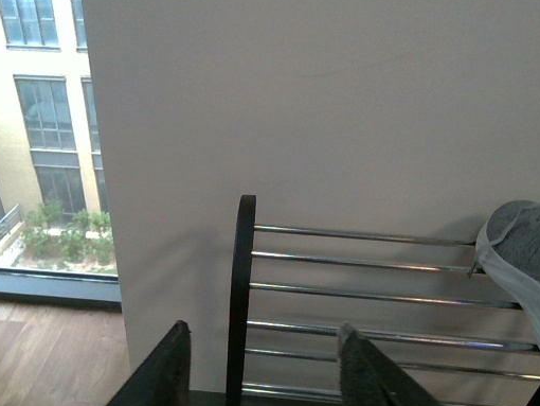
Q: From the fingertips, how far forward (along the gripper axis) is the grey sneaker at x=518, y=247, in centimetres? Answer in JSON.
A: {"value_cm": 27.9}
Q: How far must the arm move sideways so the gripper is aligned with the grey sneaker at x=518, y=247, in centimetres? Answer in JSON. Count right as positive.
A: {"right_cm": 28.3}
